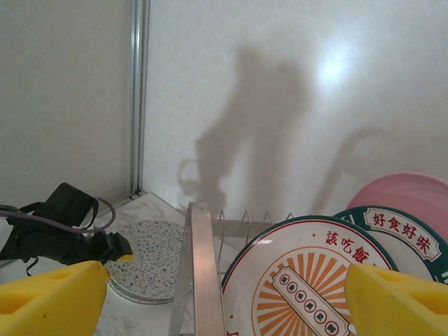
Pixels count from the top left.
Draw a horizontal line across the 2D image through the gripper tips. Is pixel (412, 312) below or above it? below
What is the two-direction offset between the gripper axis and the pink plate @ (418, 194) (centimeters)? right by 18.2 centimeters and down by 5.6 centimeters
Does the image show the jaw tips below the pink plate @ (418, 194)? yes
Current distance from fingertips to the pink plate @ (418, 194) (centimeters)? around 24.7 centimeters
